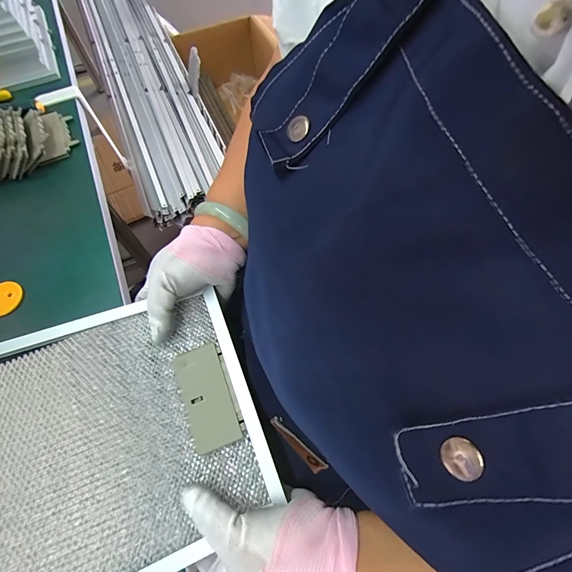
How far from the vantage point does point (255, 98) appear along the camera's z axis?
216 mm

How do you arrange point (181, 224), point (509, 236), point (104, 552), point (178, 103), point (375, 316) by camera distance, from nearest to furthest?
point (509, 236) < point (375, 316) < point (104, 552) < point (181, 224) < point (178, 103)

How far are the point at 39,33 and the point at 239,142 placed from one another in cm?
45.3

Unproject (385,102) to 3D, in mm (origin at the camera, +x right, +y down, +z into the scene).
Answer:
(46, -85, 149)

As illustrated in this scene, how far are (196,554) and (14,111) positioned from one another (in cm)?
51.9

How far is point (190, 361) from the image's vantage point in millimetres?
290

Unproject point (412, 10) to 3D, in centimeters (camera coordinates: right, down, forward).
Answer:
(5.4, -11.9, 13.9)

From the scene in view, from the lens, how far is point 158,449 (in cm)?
27.2

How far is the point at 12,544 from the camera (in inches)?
9.63

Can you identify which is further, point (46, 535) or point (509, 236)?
point (46, 535)

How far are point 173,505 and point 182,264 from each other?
195 mm

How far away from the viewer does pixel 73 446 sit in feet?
0.88

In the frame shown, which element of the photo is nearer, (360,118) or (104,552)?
(360,118)

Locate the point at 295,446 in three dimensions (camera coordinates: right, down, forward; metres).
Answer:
(0.008, 0.143, 0.288)

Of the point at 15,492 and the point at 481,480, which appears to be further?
the point at 15,492

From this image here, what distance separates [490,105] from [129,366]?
313 mm

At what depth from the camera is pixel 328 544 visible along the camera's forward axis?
8.19 inches

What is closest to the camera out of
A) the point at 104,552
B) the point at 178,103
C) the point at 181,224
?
the point at 104,552

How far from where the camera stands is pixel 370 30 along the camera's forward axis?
0.488 ft

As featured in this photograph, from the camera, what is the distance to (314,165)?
17.2 cm

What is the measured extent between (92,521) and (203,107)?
731 millimetres

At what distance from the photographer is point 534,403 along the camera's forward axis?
10.7 centimetres

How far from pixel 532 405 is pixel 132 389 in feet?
0.95
